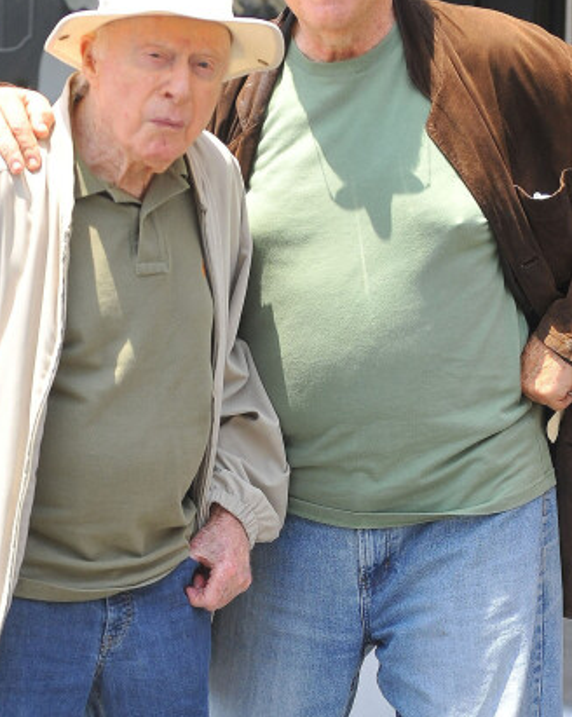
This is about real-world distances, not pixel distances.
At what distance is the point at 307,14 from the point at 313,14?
0.4 inches

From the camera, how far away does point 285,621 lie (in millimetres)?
3419

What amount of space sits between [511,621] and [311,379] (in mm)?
463

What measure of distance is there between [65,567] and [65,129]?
0.60 metres

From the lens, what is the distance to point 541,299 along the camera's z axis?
3.43m

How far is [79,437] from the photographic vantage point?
10.1ft

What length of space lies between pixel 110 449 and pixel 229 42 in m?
0.60

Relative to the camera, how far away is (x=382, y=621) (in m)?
3.41

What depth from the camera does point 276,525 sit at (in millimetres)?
3336

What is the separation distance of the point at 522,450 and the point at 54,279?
796mm

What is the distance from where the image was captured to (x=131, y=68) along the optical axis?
3104 millimetres

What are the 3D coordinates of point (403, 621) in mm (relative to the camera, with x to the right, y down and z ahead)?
(176, 393, 3393)

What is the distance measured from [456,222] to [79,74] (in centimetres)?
59

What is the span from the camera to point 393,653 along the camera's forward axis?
11.2 feet

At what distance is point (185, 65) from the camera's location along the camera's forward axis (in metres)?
3.12

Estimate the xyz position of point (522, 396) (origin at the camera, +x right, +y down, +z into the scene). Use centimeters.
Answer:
(35, 6, 341)

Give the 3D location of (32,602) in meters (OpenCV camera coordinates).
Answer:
(-0.34, 0.33, 3.07)

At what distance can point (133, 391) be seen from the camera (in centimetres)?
311
